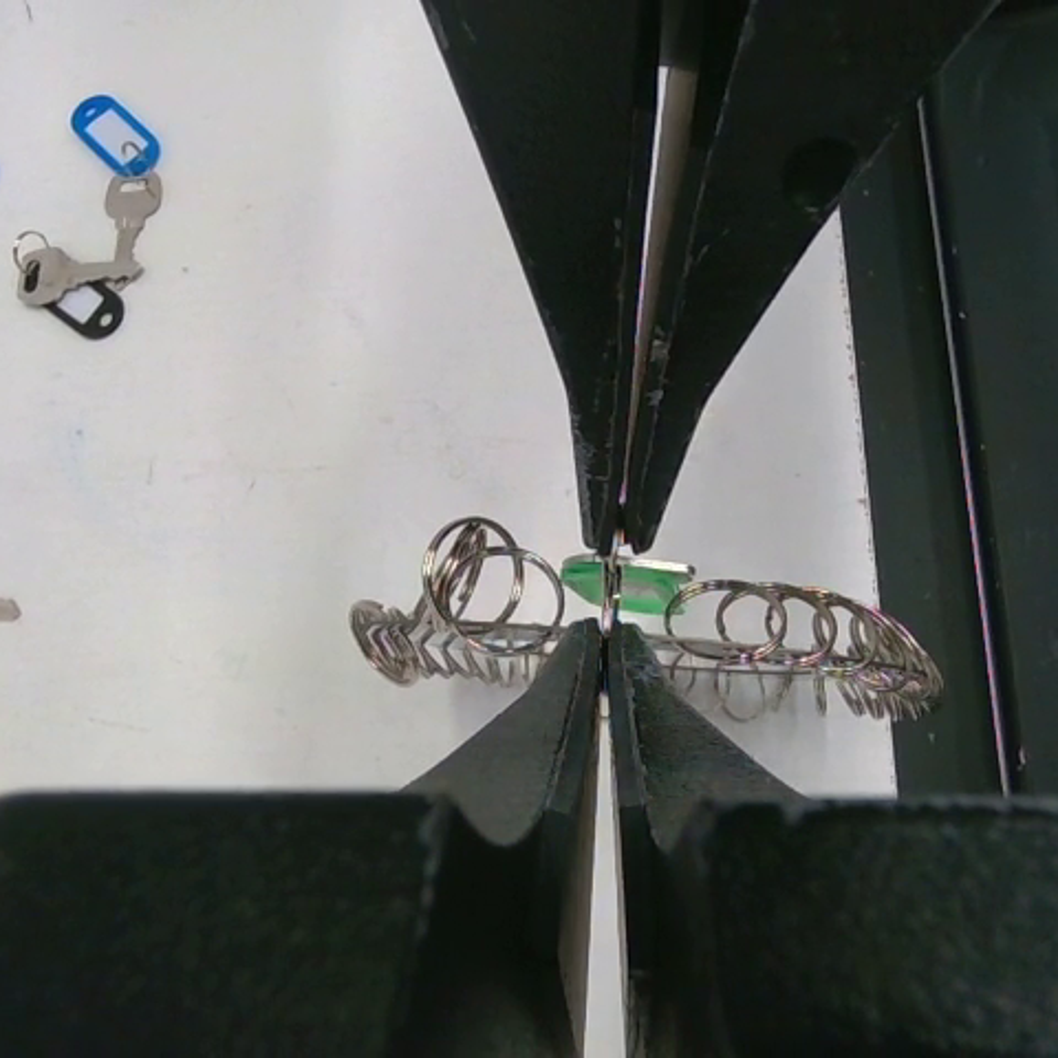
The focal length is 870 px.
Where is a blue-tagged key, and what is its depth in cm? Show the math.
Location: (102, 120)
Edge pixels: (98, 155), (135, 117)
Apparent size = √((135 − 98)² + (155 − 117)²) = 53 px
Actual size ≈ 2.2 cm
Distance = focal length × actual size ÷ apparent size = 870 × 2.2 ÷ 53 = 36.1 cm
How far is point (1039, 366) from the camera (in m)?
0.295
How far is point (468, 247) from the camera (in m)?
0.333
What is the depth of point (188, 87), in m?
0.364
